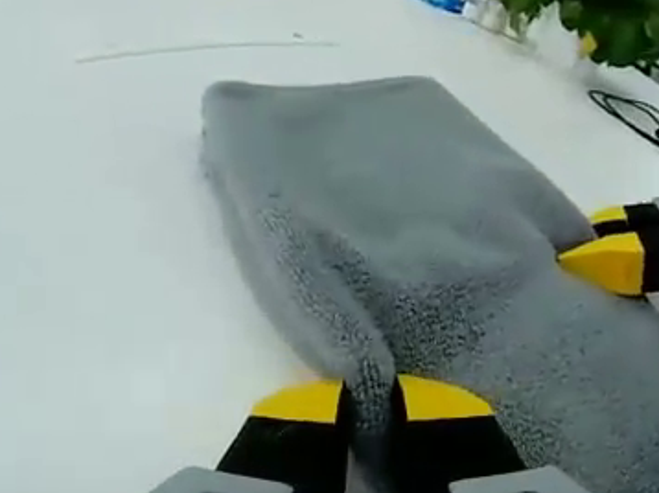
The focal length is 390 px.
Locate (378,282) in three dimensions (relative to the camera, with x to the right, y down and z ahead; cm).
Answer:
(1.7, 1.3, 13.5)

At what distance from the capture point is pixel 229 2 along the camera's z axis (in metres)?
0.45

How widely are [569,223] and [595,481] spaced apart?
140 mm

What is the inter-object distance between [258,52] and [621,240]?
0.33 m

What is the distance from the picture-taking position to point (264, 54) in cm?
32.5

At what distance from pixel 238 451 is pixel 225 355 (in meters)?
0.06

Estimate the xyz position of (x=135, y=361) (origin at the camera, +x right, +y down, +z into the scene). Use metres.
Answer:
(-0.069, 0.041, 0.121)

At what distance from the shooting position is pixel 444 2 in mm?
712

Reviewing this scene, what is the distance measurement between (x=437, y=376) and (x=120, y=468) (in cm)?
10.8

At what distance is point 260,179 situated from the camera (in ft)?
0.53

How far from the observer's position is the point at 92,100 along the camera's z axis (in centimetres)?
22.9

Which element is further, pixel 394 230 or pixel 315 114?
pixel 315 114

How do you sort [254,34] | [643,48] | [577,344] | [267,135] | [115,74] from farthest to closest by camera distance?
[643,48] > [254,34] > [115,74] > [267,135] > [577,344]

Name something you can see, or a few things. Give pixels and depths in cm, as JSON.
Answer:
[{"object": "grey towel", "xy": [418, 236], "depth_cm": 15.7}]

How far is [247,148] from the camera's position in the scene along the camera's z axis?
0.18 m

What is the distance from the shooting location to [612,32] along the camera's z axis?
0.43 m

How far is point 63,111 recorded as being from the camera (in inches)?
8.40

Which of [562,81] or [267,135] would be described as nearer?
[267,135]
